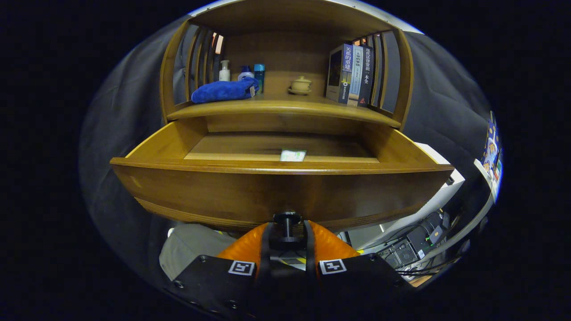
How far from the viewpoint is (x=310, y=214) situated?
14.3 cm

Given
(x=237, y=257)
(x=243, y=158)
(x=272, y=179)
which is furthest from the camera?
(x=243, y=158)

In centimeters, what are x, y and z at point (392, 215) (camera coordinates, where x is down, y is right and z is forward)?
(9.2, 15.7, 16.2)

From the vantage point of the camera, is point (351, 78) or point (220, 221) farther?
point (351, 78)

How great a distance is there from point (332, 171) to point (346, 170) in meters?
0.01

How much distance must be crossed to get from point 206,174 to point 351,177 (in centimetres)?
12.7

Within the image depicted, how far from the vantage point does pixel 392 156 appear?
0.27m

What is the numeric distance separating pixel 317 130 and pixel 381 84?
0.29m

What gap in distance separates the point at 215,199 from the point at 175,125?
0.916 feet

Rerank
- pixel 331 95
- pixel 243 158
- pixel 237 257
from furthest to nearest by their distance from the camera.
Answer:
pixel 331 95, pixel 243 158, pixel 237 257

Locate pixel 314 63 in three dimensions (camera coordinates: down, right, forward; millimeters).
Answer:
(-491, 107, 471)

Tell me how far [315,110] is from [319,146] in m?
0.15

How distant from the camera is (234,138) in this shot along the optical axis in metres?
0.41

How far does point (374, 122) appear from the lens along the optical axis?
0.26 metres

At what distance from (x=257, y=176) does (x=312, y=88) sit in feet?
1.94

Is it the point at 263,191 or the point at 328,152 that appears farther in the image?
the point at 328,152

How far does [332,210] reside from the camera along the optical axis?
141 mm

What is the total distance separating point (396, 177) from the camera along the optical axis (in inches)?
4.81

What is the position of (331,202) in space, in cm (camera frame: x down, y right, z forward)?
(4.6, 4.2, 13.5)

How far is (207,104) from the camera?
1.025 ft

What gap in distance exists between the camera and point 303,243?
4.20 inches

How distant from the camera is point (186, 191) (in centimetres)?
12.1
